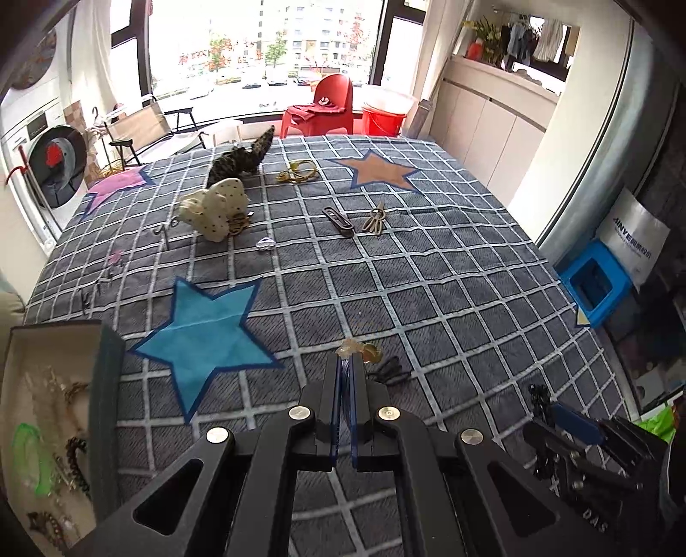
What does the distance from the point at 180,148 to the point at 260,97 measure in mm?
855

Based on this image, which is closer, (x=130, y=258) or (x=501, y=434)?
(x=501, y=434)

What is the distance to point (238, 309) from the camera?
0.679 ft

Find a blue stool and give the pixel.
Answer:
[594,285]

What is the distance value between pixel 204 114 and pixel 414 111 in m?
1.577

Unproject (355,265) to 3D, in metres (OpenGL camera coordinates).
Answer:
(0.009, 0.026, -0.248)

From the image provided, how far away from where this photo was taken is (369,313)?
0.220m

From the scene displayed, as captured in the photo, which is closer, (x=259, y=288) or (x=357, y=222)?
(x=259, y=288)

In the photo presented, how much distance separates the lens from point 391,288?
239mm

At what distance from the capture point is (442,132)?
166.7 centimetres

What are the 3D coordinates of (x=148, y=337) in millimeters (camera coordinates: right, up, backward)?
(-169, -38, -179)

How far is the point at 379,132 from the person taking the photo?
1578 mm

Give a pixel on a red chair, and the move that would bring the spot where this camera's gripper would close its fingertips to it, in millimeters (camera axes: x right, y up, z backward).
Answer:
[322, 109], offset (-143, 1156, -1203)

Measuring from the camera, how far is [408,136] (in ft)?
5.610

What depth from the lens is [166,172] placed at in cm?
34.3

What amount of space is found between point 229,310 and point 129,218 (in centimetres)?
24.3

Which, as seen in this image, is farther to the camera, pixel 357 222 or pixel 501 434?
pixel 357 222

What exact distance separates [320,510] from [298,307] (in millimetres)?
156

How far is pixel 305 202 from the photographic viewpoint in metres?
0.304
